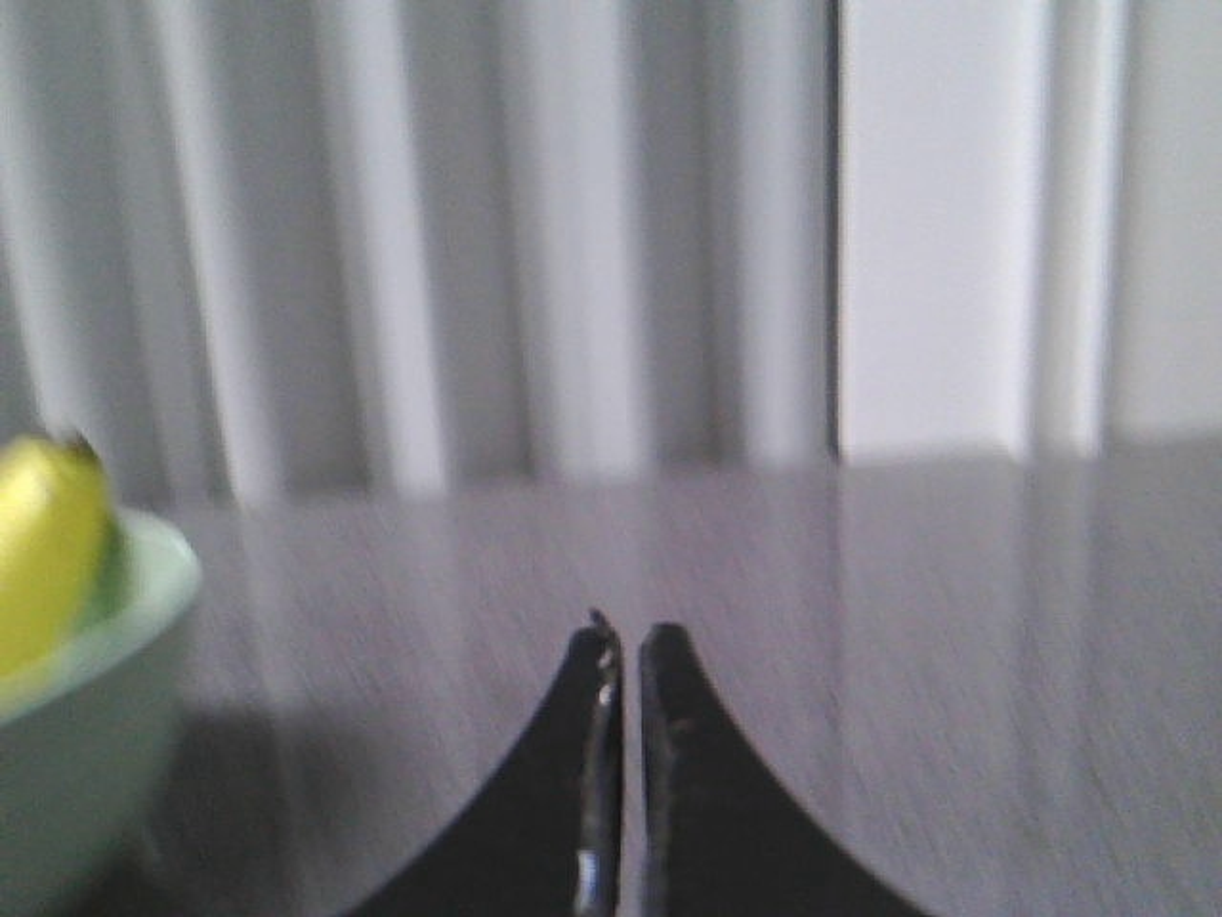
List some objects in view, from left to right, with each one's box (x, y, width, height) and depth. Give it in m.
- green bowl: [0, 510, 200, 407]; 0.206 m
- yellow banana: [0, 437, 111, 243]; 0.304 m
- white curtain: [0, 0, 834, 502]; 0.647 m

